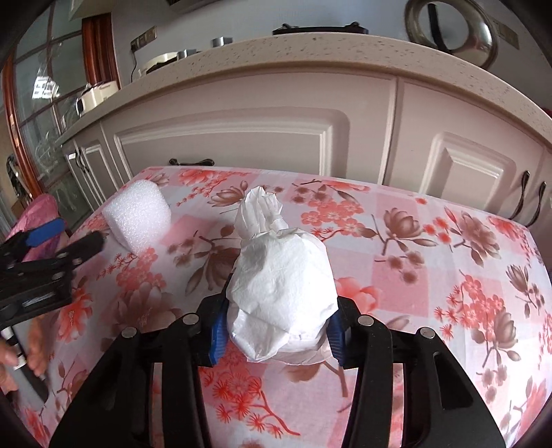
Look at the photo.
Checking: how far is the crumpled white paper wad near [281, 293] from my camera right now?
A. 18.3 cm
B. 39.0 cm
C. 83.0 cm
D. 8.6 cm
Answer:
D
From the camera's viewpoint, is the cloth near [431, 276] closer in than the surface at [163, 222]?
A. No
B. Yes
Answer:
B
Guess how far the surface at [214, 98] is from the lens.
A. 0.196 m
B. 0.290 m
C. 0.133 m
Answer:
B
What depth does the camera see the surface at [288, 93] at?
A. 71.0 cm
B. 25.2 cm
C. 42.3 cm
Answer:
B
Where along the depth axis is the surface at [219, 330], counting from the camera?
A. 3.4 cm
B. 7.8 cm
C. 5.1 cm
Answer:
B
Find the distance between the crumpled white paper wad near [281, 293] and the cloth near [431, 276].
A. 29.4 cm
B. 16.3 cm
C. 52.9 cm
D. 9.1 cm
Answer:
B
